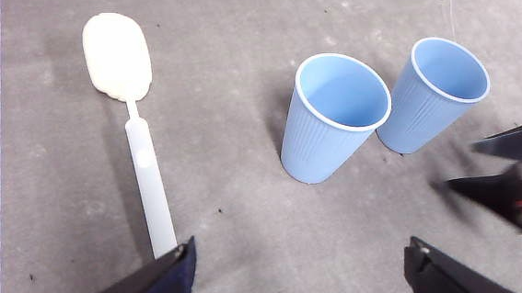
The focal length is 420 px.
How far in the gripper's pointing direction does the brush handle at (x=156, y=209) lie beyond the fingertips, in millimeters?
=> about 189 millimeters
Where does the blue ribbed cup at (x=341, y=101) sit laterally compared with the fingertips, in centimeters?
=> right by 3.8 centimeters
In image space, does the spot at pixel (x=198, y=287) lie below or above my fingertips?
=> below
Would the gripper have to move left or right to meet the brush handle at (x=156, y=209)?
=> left
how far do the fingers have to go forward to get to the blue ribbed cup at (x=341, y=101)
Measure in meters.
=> about 0.281 meters
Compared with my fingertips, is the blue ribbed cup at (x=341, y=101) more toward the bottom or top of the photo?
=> top
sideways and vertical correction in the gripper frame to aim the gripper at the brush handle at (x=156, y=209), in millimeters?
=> left by 116 millimeters, down by 78 millimeters
